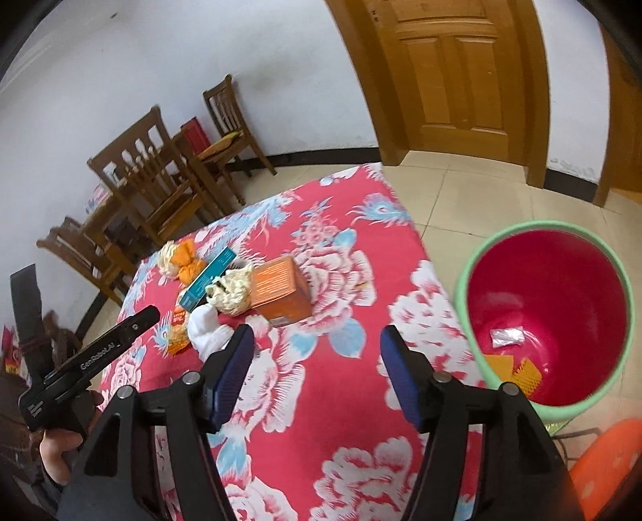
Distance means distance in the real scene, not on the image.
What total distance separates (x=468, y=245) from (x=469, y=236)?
5.0cm

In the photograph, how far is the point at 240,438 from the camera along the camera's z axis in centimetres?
17.7

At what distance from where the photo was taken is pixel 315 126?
1461 millimetres

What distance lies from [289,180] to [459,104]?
127.4cm

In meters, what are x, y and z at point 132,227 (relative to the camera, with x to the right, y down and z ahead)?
(-1.355, -0.279, 1.399)

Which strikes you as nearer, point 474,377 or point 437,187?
point 474,377

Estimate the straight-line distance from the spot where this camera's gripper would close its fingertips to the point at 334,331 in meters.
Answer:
0.10

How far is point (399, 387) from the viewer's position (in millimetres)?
87

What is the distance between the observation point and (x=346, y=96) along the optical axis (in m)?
1.16

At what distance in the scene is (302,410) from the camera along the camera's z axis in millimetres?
181

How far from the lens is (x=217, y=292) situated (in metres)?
0.26

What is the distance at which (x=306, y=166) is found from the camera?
1.78 metres

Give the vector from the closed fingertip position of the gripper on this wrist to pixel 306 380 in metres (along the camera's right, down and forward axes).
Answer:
(-0.012, 0.064, 0.069)

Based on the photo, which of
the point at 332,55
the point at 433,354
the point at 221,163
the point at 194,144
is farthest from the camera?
the point at 194,144

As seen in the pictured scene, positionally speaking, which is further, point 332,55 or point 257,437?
point 332,55

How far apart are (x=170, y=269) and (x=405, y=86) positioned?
1479 mm

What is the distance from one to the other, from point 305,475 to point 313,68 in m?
1.62

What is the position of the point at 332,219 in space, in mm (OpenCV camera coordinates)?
(18, -62, 331)

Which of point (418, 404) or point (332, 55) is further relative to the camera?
point (332, 55)

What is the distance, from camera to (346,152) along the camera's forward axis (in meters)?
1.51

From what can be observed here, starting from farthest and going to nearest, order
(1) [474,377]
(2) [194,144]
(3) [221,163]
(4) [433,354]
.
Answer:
(2) [194,144] → (3) [221,163] → (4) [433,354] → (1) [474,377]

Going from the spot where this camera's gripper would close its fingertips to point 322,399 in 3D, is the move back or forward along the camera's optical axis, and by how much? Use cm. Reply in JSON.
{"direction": "forward", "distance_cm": 5.3}

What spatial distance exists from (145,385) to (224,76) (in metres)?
2.02

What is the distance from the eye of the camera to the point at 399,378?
87mm

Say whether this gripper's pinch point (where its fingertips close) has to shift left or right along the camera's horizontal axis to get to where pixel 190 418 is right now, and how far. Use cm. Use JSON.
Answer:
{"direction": "left", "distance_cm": 3.9}

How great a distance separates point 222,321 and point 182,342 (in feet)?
0.20

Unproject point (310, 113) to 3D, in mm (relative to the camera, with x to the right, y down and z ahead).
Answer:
(-56, -989, 1389)
